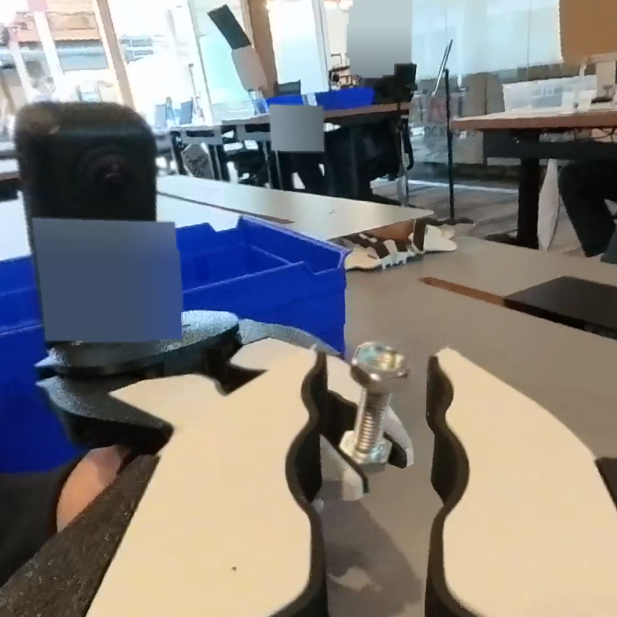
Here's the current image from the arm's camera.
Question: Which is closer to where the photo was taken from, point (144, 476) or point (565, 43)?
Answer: point (144, 476)

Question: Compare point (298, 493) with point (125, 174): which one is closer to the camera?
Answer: point (298, 493)

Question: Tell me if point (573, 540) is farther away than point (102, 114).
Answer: no

